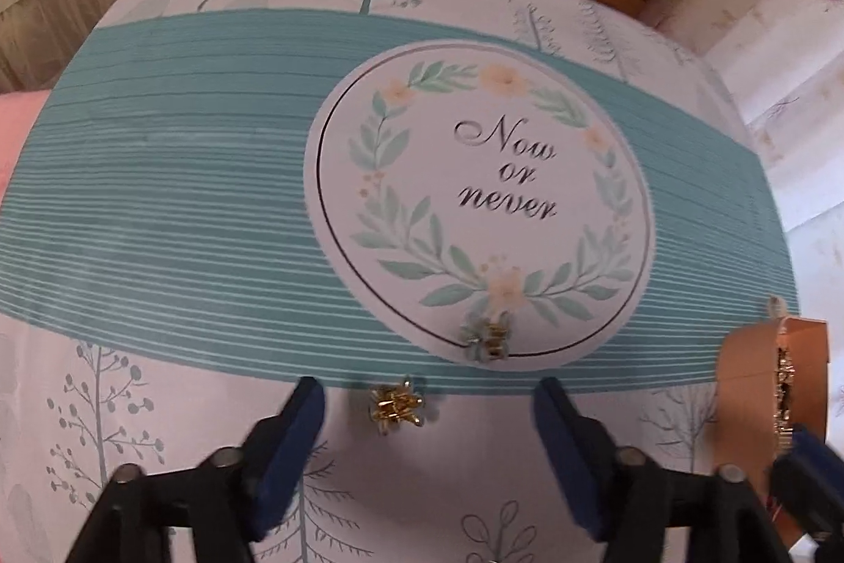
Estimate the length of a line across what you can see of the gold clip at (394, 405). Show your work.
Real size ≈ 2.4 cm
Endpoints: (369, 411), (424, 400)
Size in the image = sqrt((424 - 369)^2 + (411 - 400)^2) = 56 px
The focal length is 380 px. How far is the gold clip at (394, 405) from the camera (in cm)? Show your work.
Depth = focal length * real size / size in the image = 380 * 2.4 / 56 = 16.3 cm
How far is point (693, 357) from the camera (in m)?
0.200
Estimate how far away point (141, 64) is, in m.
0.176
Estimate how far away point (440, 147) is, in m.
0.198
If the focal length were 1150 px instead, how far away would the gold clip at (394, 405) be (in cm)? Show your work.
Depth = focal length * real size / size in the image = 1150 * 2.4 / 56 = 49.3 cm
